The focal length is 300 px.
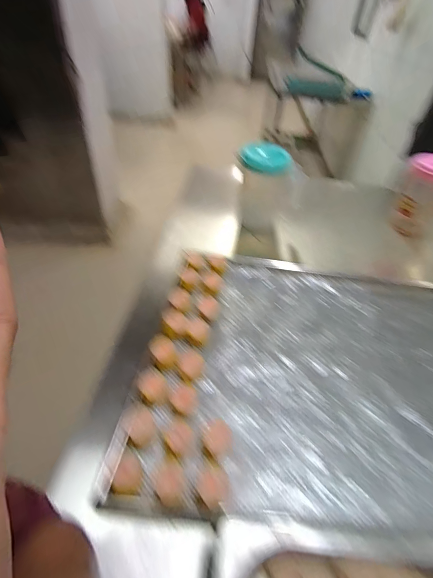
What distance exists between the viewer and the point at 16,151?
1920mm

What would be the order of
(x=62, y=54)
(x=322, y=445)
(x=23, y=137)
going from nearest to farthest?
(x=322, y=445), (x=62, y=54), (x=23, y=137)

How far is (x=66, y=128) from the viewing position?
1891mm

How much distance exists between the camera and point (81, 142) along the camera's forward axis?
1.96 meters

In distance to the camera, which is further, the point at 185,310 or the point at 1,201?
the point at 1,201

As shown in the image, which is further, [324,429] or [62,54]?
[62,54]

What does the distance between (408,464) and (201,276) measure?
418mm

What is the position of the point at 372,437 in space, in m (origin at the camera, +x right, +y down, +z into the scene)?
(0.215, 0.195, 0.423)

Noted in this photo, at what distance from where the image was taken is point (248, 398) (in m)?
0.46

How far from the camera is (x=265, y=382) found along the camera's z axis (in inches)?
18.70

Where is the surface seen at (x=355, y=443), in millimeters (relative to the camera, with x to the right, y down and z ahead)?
(188, 199, 417)

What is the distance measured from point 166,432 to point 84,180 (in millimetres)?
2077

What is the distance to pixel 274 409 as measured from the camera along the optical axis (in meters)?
0.45

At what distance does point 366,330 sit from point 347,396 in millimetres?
136

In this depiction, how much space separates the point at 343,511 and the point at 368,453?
0.08 metres

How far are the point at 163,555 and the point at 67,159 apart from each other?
220.4cm

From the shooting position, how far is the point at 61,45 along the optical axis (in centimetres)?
148.6

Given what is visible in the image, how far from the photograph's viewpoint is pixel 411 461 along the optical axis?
1.315 feet

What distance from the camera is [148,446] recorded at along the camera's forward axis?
39.1cm

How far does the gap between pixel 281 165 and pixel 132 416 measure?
535 mm

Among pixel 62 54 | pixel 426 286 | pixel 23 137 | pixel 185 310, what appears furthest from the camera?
pixel 23 137

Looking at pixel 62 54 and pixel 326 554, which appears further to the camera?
pixel 62 54

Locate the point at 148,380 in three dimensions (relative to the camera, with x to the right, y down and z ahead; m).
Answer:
(-0.090, 0.120, 0.445)
